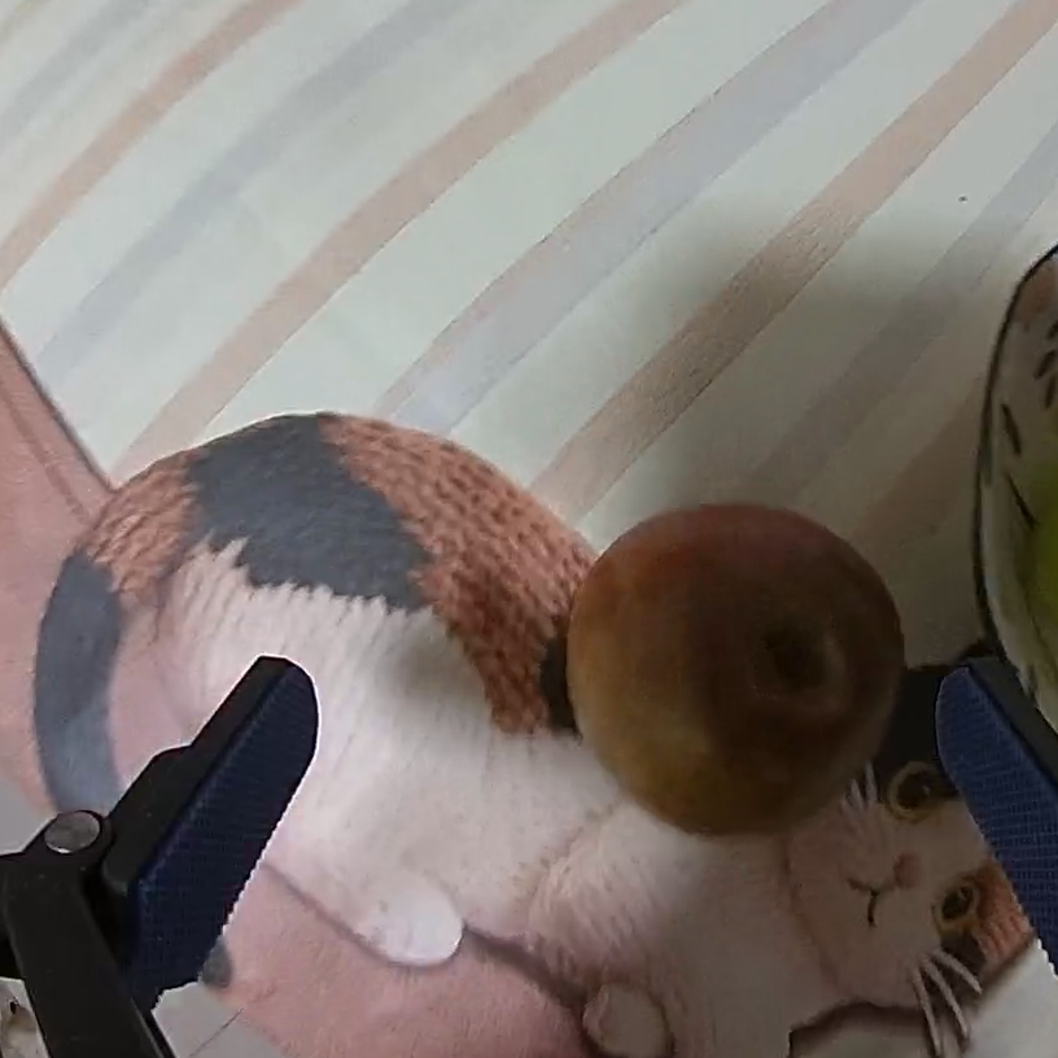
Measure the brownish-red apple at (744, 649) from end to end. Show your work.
True size ≈ 5.7 cm
Opposite edges: (616, 778), (849, 545)
Apparent size = sqrt((849 - 616)^2 + (778 - 545)^2) = 330 px
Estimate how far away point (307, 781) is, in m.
0.162
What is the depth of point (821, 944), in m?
0.166
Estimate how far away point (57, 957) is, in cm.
4.3
